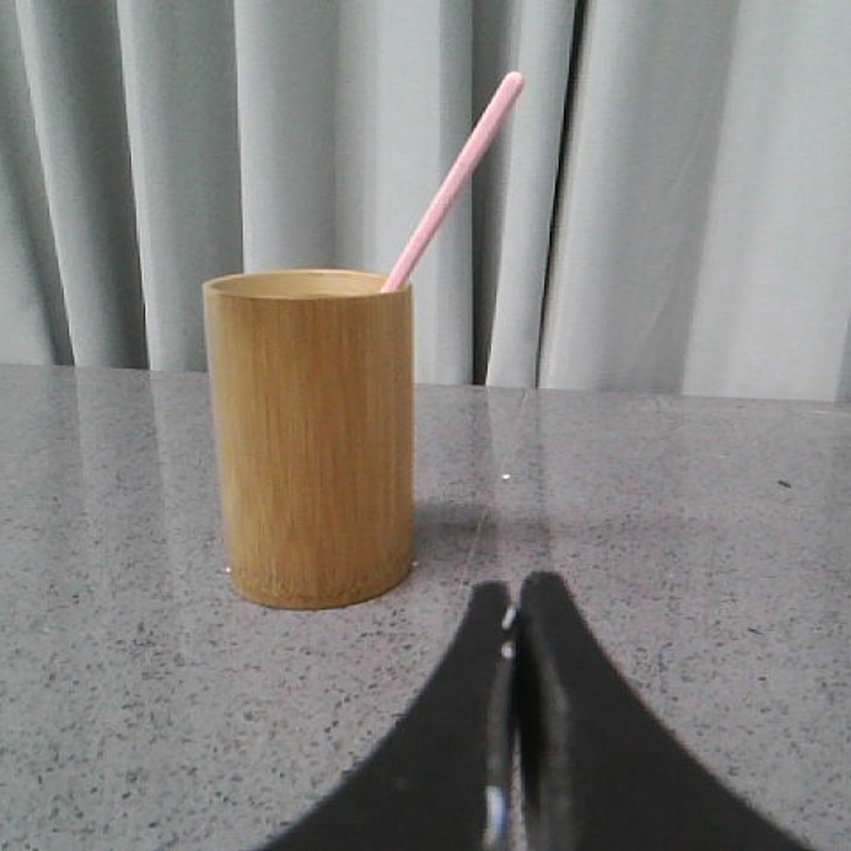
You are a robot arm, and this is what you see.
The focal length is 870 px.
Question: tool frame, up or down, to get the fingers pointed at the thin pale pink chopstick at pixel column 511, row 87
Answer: up

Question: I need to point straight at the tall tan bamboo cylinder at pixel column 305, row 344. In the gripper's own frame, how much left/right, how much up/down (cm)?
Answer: 8.2 to the left; 2.2 down

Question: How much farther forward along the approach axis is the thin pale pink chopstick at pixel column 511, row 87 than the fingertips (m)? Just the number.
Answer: 0.248

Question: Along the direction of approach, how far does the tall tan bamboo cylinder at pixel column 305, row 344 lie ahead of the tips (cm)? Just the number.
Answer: 21.2

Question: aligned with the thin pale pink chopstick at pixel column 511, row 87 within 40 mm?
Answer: No

